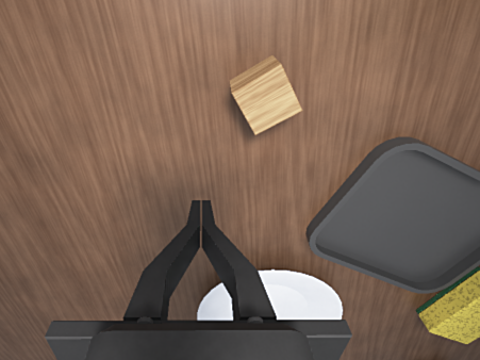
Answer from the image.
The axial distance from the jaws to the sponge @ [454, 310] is 9.4 centimeters.
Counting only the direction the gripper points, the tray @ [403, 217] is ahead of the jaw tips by 12.9 centimeters.
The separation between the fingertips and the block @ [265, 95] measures 11.8 centimeters.
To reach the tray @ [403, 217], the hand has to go right.
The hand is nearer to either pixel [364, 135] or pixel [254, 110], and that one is pixel [254, 110].
